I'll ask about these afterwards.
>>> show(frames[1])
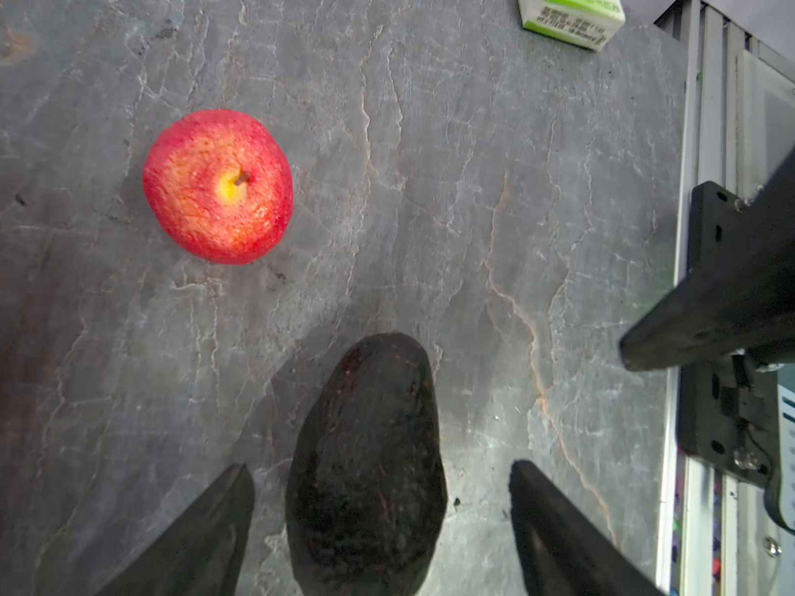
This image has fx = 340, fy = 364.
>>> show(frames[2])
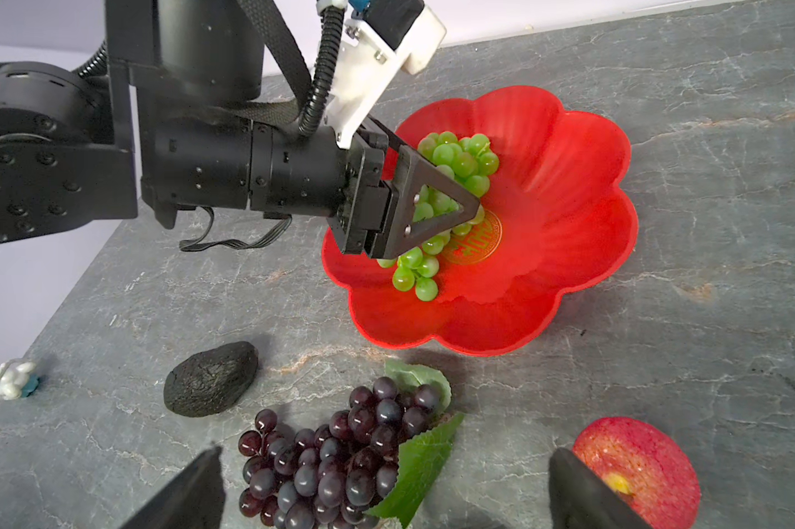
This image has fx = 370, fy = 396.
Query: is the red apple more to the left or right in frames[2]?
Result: right
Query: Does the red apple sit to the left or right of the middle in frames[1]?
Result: left
